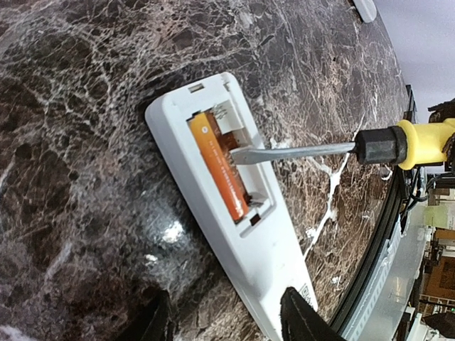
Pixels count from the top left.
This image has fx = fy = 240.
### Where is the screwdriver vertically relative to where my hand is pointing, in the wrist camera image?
up by 6.7 cm

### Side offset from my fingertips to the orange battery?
left by 0.4 cm

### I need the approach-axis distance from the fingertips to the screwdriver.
0.5 cm

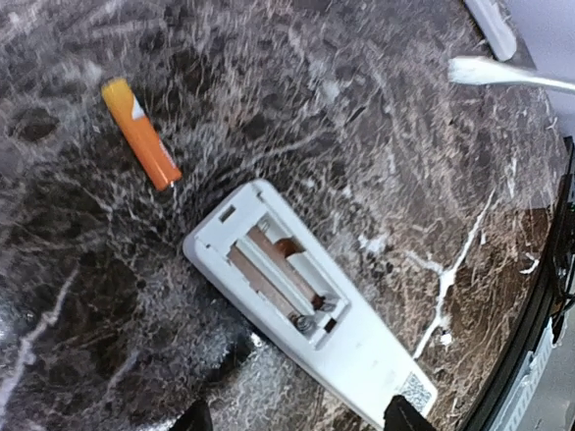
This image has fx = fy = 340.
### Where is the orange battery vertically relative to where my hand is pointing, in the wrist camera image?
up by 7.8 cm

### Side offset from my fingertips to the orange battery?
left by 5.5 cm

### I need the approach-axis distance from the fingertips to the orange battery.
4.5 cm

